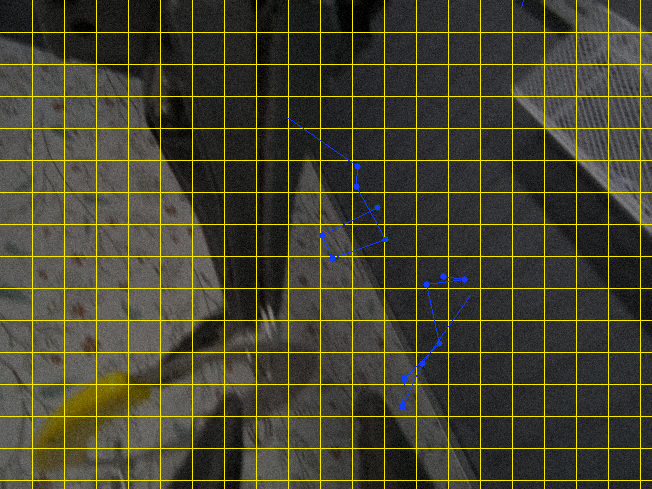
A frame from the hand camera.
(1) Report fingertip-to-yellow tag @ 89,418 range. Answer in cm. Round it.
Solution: About 7 centimeters.
